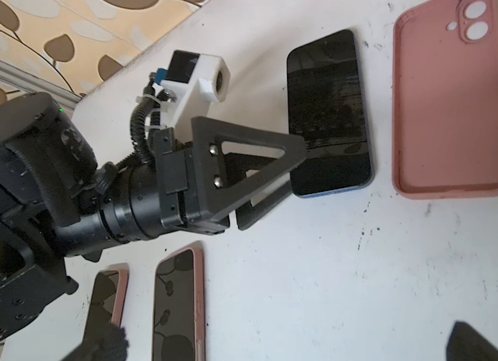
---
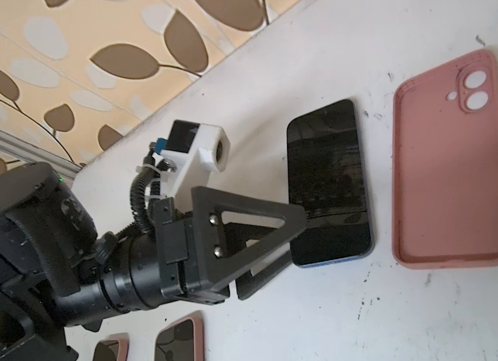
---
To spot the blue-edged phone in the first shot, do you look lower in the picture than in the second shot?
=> no
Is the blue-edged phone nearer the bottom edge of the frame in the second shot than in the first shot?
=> yes
